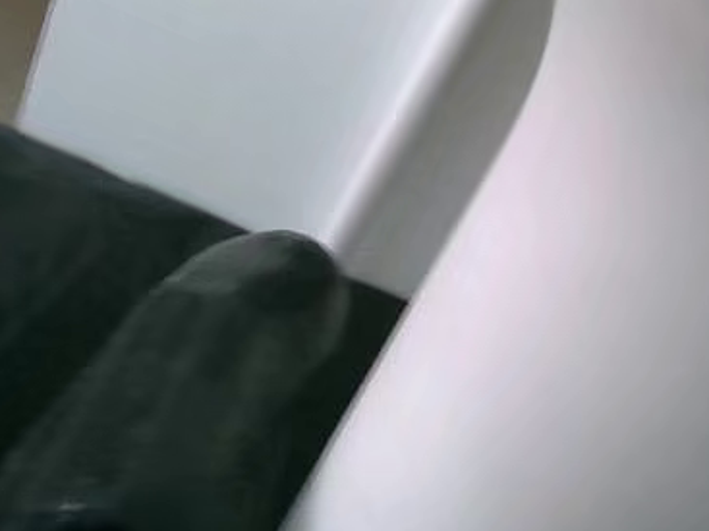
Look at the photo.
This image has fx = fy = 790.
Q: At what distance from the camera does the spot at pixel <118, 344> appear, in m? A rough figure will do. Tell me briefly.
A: From where the picture was taken, the spot at pixel <118, 344> is about 0.07 metres away.
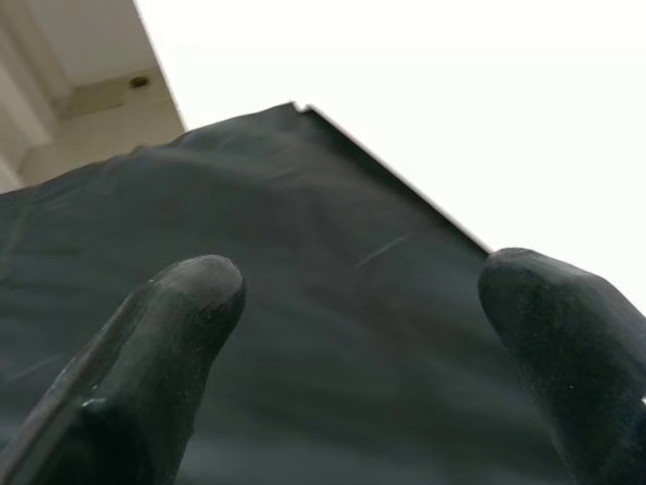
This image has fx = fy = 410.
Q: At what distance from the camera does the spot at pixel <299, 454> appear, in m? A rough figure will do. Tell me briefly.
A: From where the picture was taken, the spot at pixel <299, 454> is about 0.18 metres away.
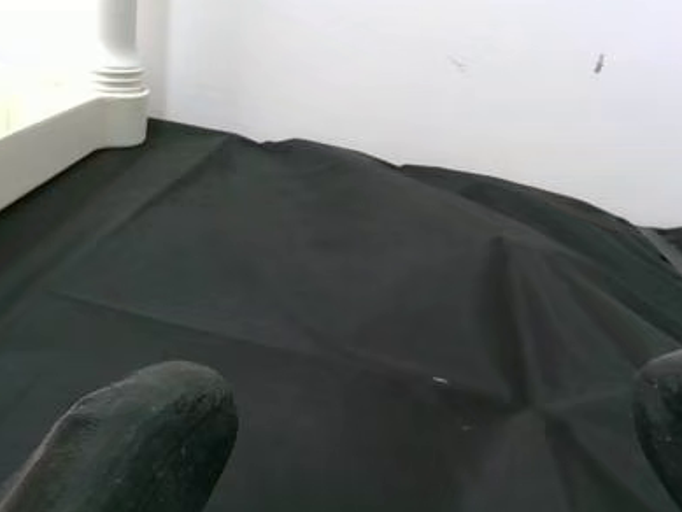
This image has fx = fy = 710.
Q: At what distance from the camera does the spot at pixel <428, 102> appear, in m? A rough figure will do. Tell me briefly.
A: From where the picture was taken, the spot at pixel <428, 102> is about 0.51 metres away.
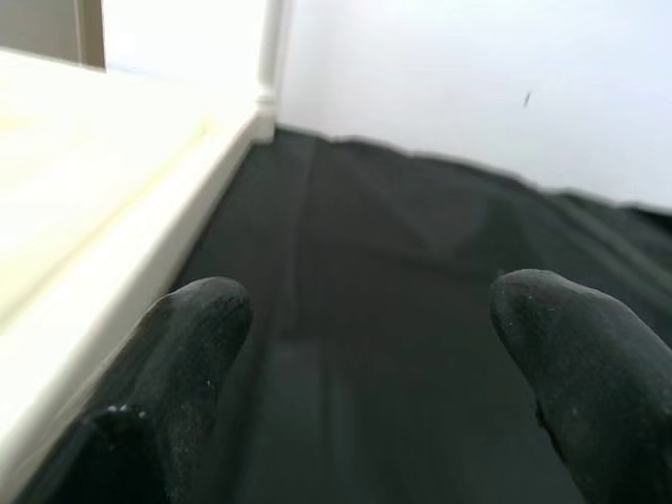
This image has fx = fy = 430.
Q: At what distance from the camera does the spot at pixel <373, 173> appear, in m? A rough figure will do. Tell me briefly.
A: From where the picture was taken, the spot at pixel <373, 173> is about 0.40 metres away.
